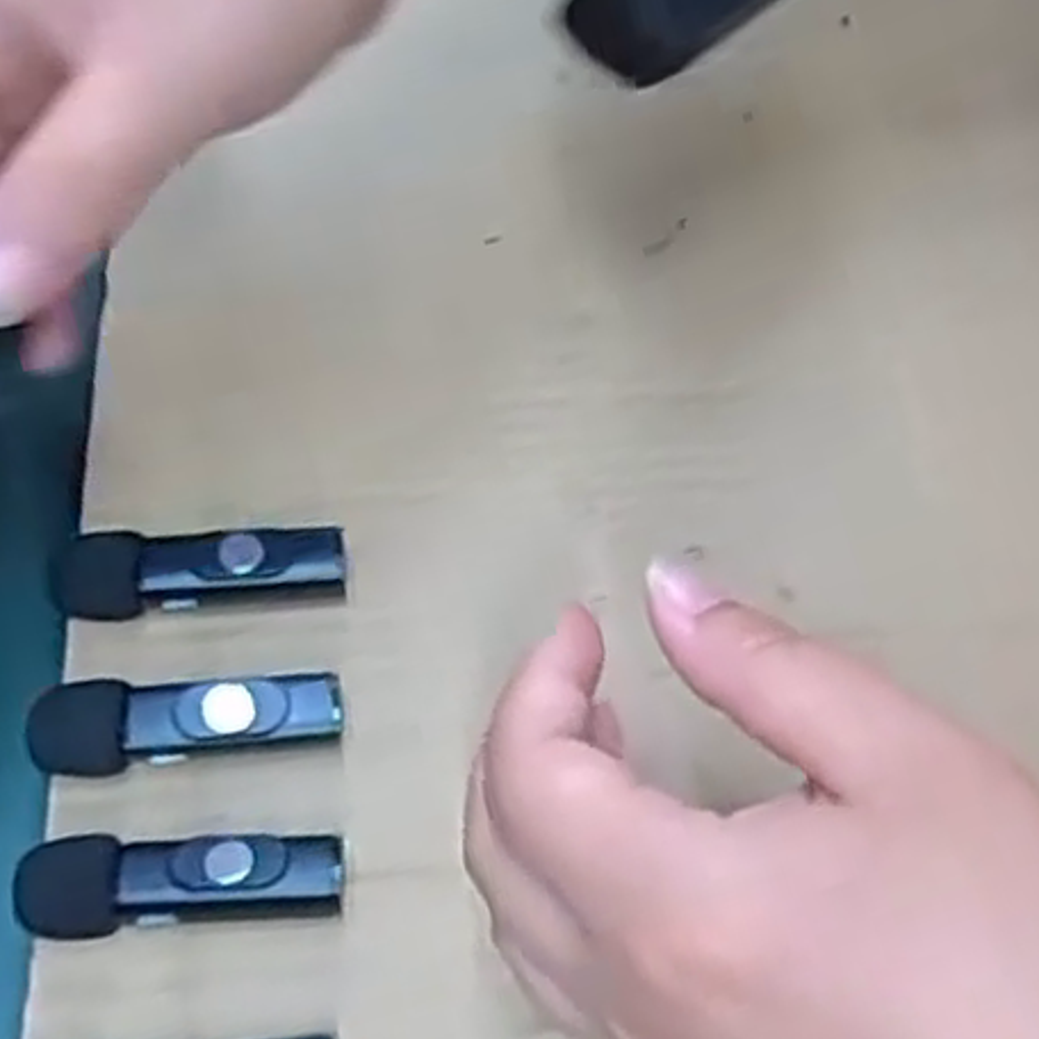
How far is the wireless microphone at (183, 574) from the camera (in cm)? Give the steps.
Opposite edges: (54, 582), (347, 559)
Actual size parallel to the image plane ~ 6.7 cm
Size in the image = sqrt((347 - 54)**2 + (582 - 559)**2) = 294 px
Focal length ~ 1480 px
Depth = focal length * actual size / size in the image = 1480 * 6.7 / 294 = 33.7 cm
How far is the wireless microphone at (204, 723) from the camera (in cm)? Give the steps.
Opposite edges: (26, 731), (344, 719)
Actual size parallel to the image plane ~ 6.9 cm
Size in the image = sqrt((344 - 26)**2 + (731 - 719)**2) = 318 px
Depth = focal length * actual size / size in the image = 1480 * 6.9 / 318 = 32.1 cm
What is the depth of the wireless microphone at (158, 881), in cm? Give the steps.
Opposite edges: (12, 895), (343, 862)
Actual size parallel to the image plane ~ 6.9 cm
Size in the image = sqrt((343 - 12)**2 + (895 - 862)**2) = 333 px
Depth = focal length * actual size / size in the image = 1480 * 6.9 / 333 = 30.7 cm
